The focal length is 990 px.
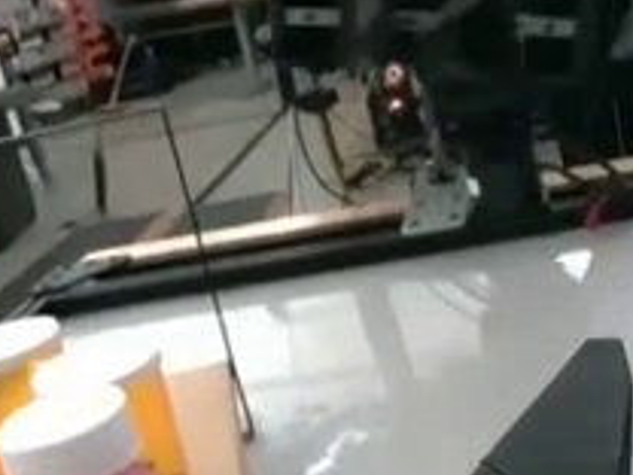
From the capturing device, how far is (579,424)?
79 millimetres

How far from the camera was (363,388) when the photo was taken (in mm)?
463

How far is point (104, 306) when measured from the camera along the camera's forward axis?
2.153 feet

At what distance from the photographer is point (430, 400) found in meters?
0.438

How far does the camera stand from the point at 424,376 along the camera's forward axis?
0.459 meters

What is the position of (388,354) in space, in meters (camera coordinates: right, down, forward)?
(0.036, 0.057, 0.488)

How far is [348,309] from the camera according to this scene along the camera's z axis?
0.549 meters

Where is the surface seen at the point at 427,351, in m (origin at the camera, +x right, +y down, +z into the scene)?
(0.055, 0.055, 0.479)

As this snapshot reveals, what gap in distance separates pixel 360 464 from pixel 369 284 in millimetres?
176

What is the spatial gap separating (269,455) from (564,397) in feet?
1.179

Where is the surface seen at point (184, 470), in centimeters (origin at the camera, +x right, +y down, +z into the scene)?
(-4.2, 7.7, 34.9)

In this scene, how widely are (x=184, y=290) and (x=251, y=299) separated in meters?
0.062

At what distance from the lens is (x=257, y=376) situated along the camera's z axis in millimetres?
506

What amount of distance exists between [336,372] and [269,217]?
0.776 feet

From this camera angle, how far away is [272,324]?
1.819ft

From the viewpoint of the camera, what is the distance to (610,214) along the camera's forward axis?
0.569m
